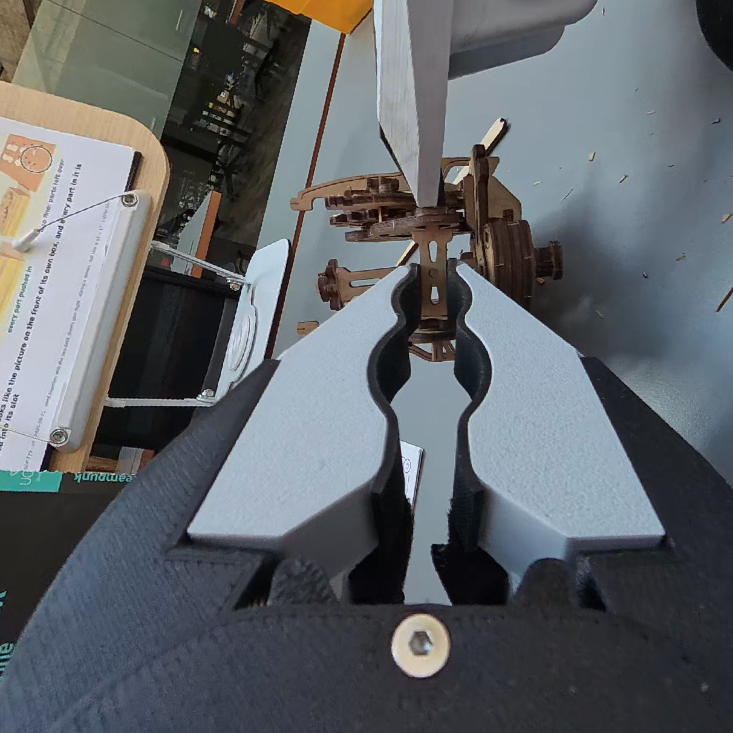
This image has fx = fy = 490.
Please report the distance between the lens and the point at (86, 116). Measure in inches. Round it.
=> 17 inches.
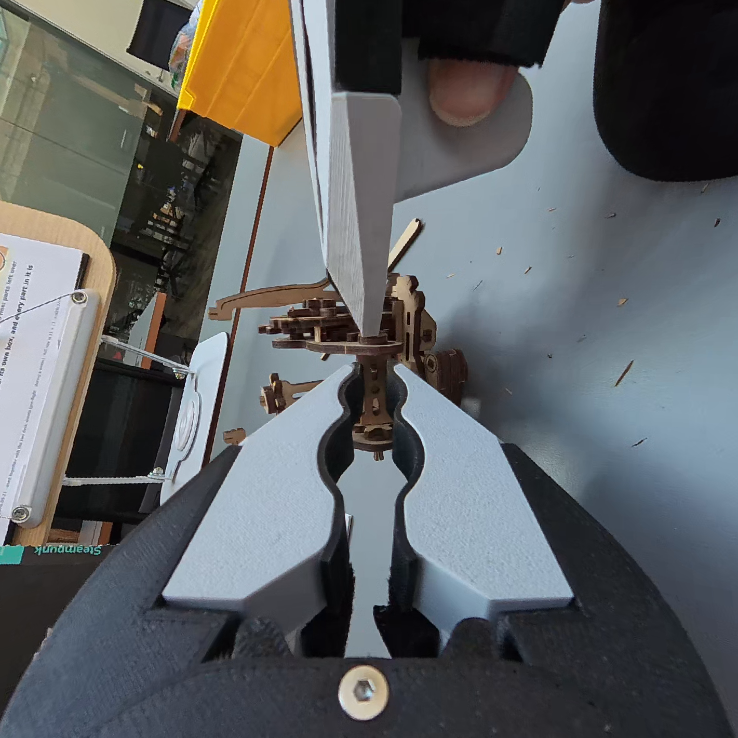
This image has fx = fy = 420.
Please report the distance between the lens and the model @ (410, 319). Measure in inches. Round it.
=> 6 inches.
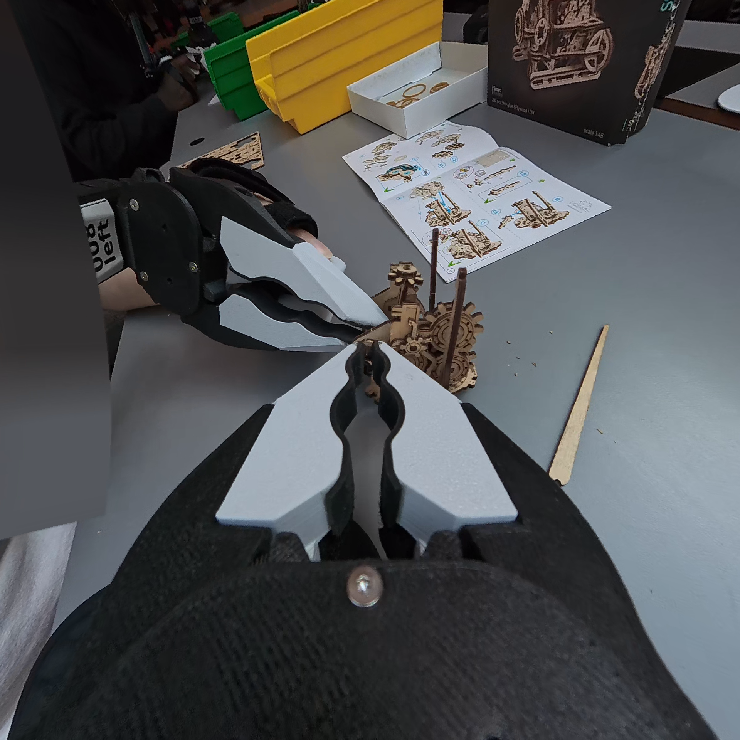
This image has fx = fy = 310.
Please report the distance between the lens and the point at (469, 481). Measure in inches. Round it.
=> 3 inches.
